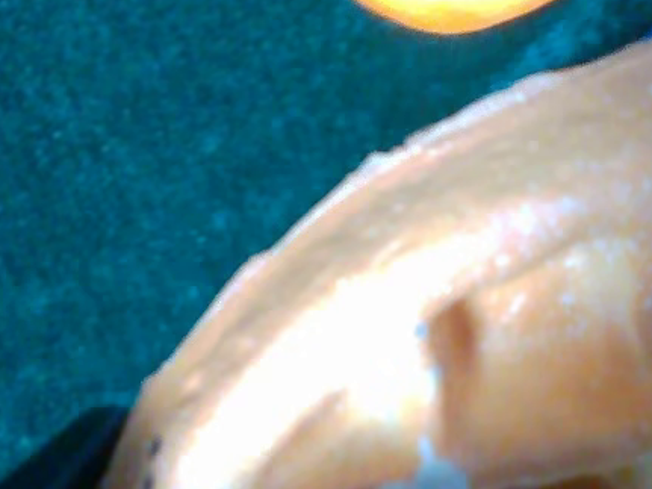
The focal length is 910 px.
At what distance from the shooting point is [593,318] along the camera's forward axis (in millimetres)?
84

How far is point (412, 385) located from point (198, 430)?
0.75 inches

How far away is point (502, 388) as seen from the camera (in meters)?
0.082

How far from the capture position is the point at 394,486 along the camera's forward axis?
0.081 metres

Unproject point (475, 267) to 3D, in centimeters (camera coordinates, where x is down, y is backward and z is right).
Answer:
(0.2, -8.2, 1.3)

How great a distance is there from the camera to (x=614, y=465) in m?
0.084

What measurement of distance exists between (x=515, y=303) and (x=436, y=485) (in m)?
0.018

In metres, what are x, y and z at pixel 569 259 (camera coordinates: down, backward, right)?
(0.001, -0.084, 0.023)

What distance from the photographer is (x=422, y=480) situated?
8.0 cm

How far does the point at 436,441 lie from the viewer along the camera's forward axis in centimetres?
8.1

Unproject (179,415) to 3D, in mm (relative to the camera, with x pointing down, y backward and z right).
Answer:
(15, -84, -13)

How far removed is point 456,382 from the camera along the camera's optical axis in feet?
0.269

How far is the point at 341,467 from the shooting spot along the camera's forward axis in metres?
0.081

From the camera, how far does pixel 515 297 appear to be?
0.084m

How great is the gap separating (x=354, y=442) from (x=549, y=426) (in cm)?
1.8

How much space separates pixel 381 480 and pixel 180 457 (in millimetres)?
18
